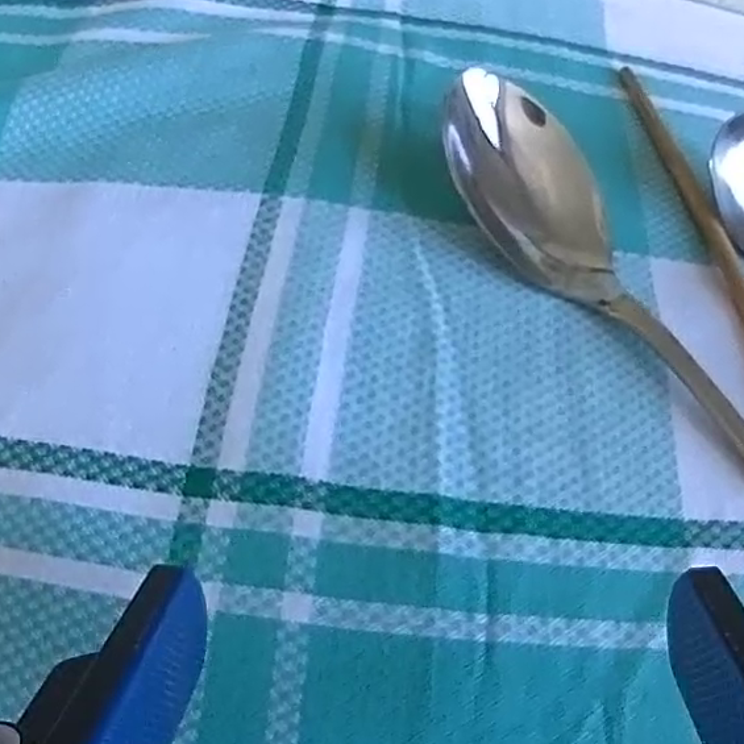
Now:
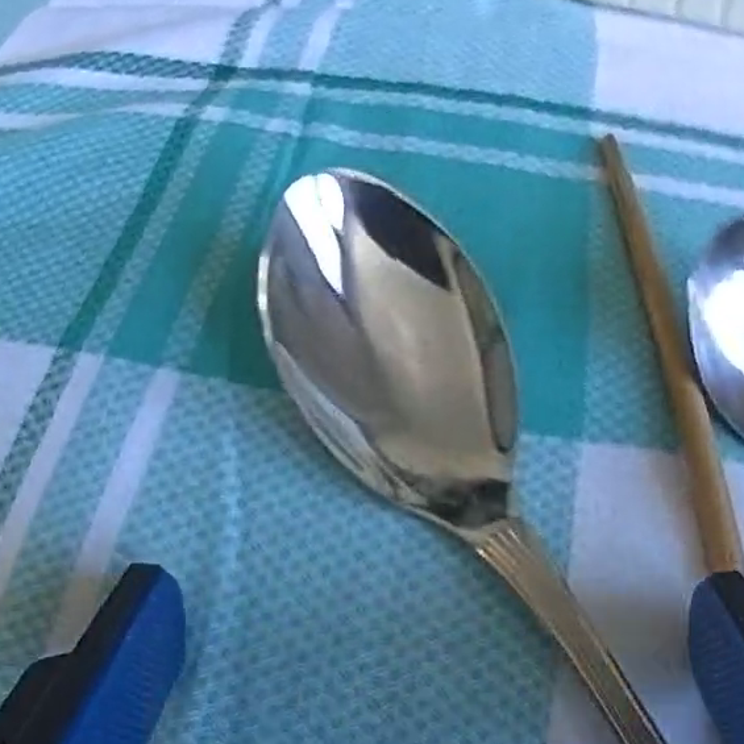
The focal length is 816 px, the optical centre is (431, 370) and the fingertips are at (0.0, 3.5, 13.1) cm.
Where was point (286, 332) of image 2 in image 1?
[467, 172]
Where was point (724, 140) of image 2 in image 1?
[703, 75]
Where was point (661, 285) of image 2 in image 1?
[682, 162]
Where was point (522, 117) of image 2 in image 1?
[560, 53]
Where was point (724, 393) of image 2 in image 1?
[737, 230]
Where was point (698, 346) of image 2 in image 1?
[719, 198]
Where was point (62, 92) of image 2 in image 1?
[190, 17]
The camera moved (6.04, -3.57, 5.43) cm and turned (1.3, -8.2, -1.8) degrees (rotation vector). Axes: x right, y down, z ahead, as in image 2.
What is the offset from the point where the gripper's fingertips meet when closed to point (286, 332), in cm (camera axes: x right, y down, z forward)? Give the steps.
In image 1: (467, 172)
Lens distortion: small
Corrected for the turn = (467, 172) rotated by (-1.3, 8.2, 1.8) degrees = (591, 191)
Disparity in x = 591 − 286 = 305 px
Pixels from centre = 591 − 431 = 160 px
Depth = (focal length × move right − pixels from centre × move ahead) / disparity = (816 × 6.04 − 160 × 5.43) / 305 = (4928.64 − 868.8) / 305 = 4059.84 / 305 = 13.3 cm
Right of the camera = (x − centre x) × depth / focal length = (286 − 431) × 13.3 / 816 = -2.4 cm
Down from the camera = (y − centre y) × depth / focal length = (332 − 370) × 13.3 / 816 = -0.6 cm
From the fingertips = (right, down, depth) − fingertips = (-2.4, -0.6, 13.3) − (0.0, 3.5, 13.1) = (-2.4, -4.1, 0.2) cm
Is that point where the fingertips would close? no
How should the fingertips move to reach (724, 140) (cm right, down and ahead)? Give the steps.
In image 1: (703, 75)
Lens distortion: too large to triangulate
Depth by eye ≈ 19.7 cm
Right of the camera ≈ 7.7 cm
Down from the camera ≈ -6.0 cm
From the fingertips = (right, down, depth) − fingertips = (7.7, -6.0, 19.7) − (0.0, 3.5, 13.1) = (7.7, -9.5, 6.6) cm
Is that point where the fingertips would close? no
